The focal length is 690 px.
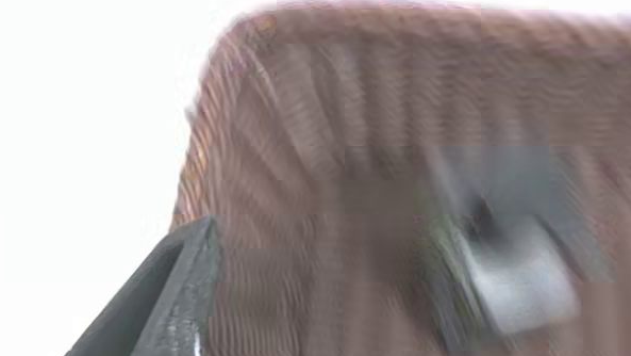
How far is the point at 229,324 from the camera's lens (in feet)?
1.001

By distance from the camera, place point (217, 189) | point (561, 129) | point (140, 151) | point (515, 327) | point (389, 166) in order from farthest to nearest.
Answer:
point (140, 151)
point (389, 166)
point (561, 129)
point (515, 327)
point (217, 189)

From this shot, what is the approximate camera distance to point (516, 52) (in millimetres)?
325

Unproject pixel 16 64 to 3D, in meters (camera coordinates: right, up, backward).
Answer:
(-0.181, 0.067, -0.460)

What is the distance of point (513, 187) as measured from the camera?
0.364m

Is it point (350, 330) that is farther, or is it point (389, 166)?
point (389, 166)

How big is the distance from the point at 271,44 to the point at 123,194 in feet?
0.456

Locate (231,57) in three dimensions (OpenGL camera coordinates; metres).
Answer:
(-0.035, 0.052, -0.317)

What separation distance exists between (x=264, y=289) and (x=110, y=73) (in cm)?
18.8

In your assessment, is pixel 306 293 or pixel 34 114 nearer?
pixel 306 293

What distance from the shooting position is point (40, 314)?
382mm

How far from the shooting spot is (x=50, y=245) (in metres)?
0.401

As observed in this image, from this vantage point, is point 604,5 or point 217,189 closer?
point 217,189

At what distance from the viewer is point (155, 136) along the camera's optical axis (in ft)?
1.395

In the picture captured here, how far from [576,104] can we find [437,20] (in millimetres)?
88

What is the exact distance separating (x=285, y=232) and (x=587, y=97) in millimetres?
169

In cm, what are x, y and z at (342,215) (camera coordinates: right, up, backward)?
(1.5, -2.1, -37.1)

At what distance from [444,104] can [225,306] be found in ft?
0.495

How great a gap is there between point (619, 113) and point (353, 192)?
0.478 ft

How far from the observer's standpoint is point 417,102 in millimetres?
358

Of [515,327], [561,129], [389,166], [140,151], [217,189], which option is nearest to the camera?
[217,189]

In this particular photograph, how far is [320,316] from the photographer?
13.71 inches

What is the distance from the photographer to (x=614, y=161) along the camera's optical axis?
14.26 inches
